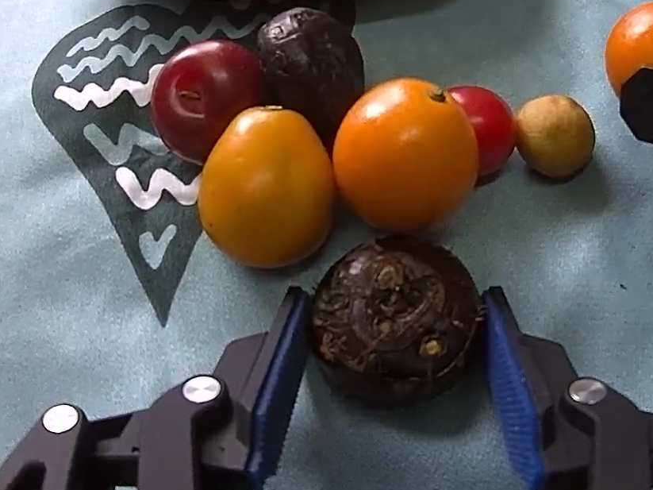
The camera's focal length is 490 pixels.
Q1. After the wrist spins the camera half a turn around its viewing axis, where would the dark red apple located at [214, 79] be relative to the dark fruit located at [399, 306]: left or right?
A1. right

Q2. If the dark fruit located at [399, 306] were moved to the other side of the yellow fruit located at [266, 187], which way would it travel in the picture, left or right?
A2. left

Q3. In top-left-origin pixel coordinates, is the y of the yellow fruit located at [266, 187] minus the y of the dark fruit located at [399, 306] positive or negative?
A3. negative

Q4. To centre the dark red apple by trimming the frame, which side should I trim, left or right?
A4. right

